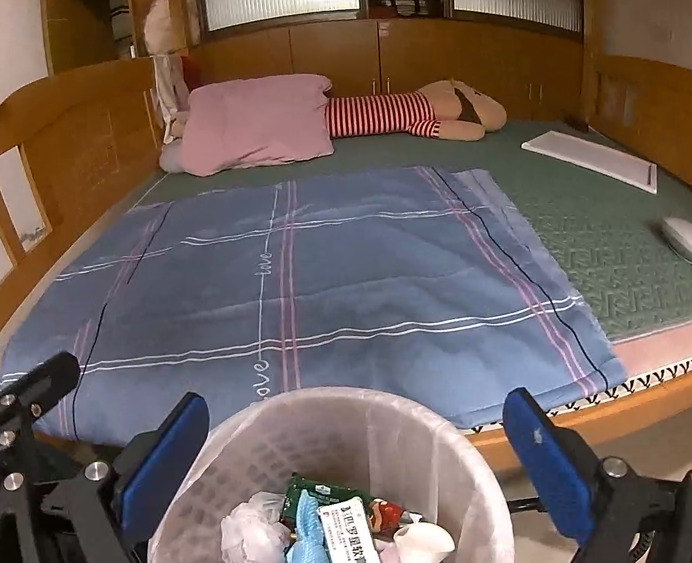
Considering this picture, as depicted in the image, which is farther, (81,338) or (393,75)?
(393,75)

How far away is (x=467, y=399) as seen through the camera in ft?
1.141

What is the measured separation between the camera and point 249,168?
1.023 m

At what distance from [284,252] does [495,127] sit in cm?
102.3

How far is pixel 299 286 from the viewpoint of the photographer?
525mm

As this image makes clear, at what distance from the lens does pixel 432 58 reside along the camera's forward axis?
4.379 feet

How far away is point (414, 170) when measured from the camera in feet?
2.853

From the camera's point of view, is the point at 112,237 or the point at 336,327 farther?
the point at 112,237

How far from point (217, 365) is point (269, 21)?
1.565 m

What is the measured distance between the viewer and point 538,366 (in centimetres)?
36.4

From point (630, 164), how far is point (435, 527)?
1369 mm

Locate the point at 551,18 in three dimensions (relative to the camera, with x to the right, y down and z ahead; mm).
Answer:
(988, -1313, 1171)

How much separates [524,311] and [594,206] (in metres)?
0.486

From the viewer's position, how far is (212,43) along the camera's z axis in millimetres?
1270

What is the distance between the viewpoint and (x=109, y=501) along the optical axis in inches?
2.31

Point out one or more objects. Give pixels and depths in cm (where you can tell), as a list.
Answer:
- green packet [312, 490]: 31.8 cm
- white-and-blue ointment carton [358, 560]
- green mat [624, 241]: 55.8 cm
- white scrunched bag [248, 543]: 24.9 cm
- white flat board [589, 160]: 95.1 cm
- white plastic-lined round waste bin [341, 438]: 30.3 cm

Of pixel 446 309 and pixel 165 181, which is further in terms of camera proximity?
pixel 165 181

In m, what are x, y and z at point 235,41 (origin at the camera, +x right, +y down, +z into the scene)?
(-0.504, -1.074, 1.279)
